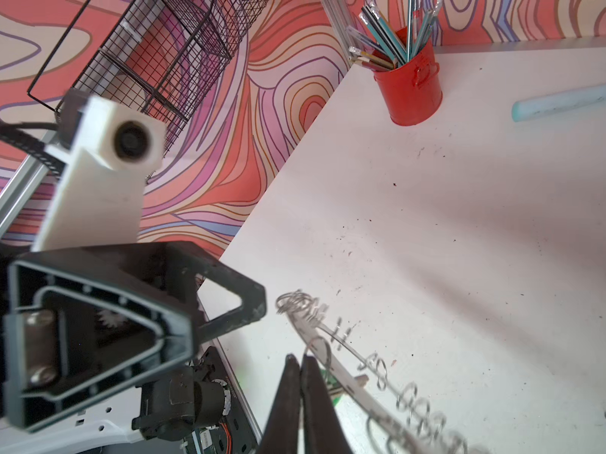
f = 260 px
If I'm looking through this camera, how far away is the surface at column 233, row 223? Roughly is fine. 685 mm
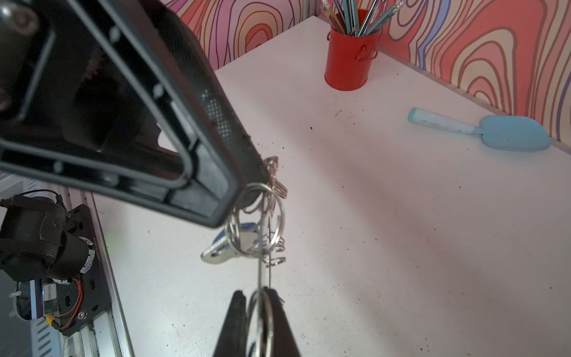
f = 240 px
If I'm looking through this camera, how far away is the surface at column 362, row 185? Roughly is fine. 435 mm
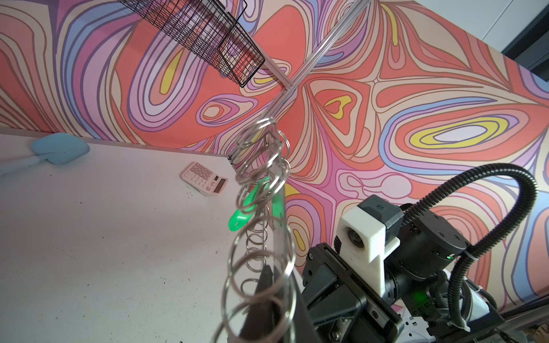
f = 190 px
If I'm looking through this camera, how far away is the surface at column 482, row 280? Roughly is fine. 584 mm
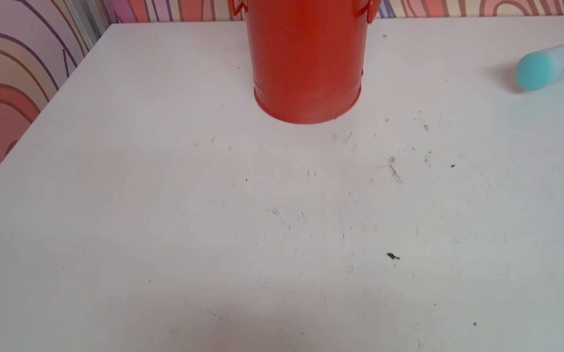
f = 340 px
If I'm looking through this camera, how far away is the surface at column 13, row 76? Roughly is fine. 334 mm
